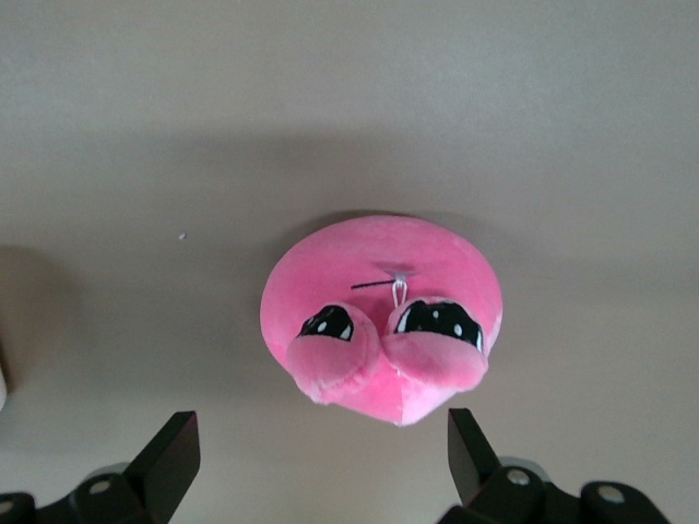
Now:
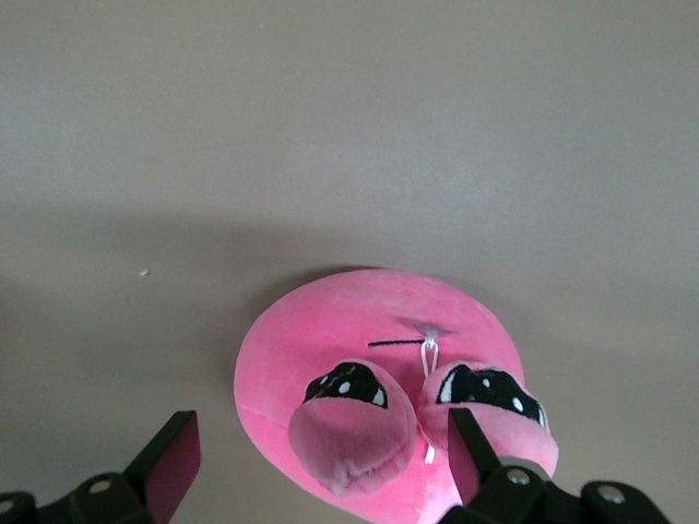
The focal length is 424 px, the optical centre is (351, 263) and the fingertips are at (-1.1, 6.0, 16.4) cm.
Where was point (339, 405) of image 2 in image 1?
[314, 341]
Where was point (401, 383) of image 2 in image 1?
[372, 317]
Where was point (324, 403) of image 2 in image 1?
[305, 340]
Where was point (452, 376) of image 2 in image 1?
[409, 310]
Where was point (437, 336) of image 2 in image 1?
[406, 276]
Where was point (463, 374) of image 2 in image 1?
[418, 309]
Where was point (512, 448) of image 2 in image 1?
[443, 365]
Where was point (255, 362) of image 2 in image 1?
[271, 307]
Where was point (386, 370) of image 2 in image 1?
[359, 309]
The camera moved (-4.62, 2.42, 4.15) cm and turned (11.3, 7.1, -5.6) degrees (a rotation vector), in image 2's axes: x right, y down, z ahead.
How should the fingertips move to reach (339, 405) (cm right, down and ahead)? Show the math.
In image 1: (314, 341)
Lens distortion: small
Corrected for the turn = (314, 341) rotated by (-11.3, -7.1, 5.6) degrees = (244, 427)
Parallax in x = 244 − 339 = -95 px
Pixels from centre = 244 − 351 = -107 px
Depth = (focal length × move right − pixels from centre × move ahead) ÷ parallax = (424 × (-4.62) − (-107) × 4.15) ÷ (-95) = (-1958.88 − (-444.05)) ÷ (-95) = -1514.83 ÷ (-95) = 15.9 cm
Right of the camera = (x − centre x) × depth ÷ focal length = (339 − 351) × 15.9 ÷ 424 = -0.5 cm
Down from the camera = (y − centre y) × depth ÷ focal length = (405 − 263) × 15.9 ÷ 424 = 5.3 cm
From the fingertips = (right, down, depth) − fingertips = (-0.5, 5.3, 15.9) − (-1.1, 6.0, 16.4) = (0.6, -0.7, -0.5) cm
Between the fingers? yes
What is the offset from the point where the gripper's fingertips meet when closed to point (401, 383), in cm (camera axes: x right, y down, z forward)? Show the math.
In image 1: (372, 317)
Lens distortion: small
Corrected for the turn = (372, 317) rotated by (-11.3, -7.1, 5.6) degrees = (309, 405)
Parallax in x = 309 − 401 = -92 px
Pixels from centre = 309 − 351 = -42 px
Depth = (focal length × move right − pixels from centre × move ahead) ÷ parallax = (424 × (-4.62) − (-42) × 4.15) ÷ (-92) = (-1958.88 − (-174.3)) ÷ (-92) = -1784.58 ÷ (-92) = 19.4 cm
Right of the camera = (x − centre x) × depth ÷ focal length = (401 − 351) × 19.4 ÷ 424 = 2.3 cm
Down from the camera = (y − centre y) × depth ÷ focal length = (383 − 263) × 19.4 ÷ 424 = 5.5 cm
From the fingertips = (right, down, depth) − fingertips = (2.3, 5.5, 19.4) − (-1.1, 6.0, 16.4) = (3.4, -0.5, 3.0) cm
Between the fingers? no
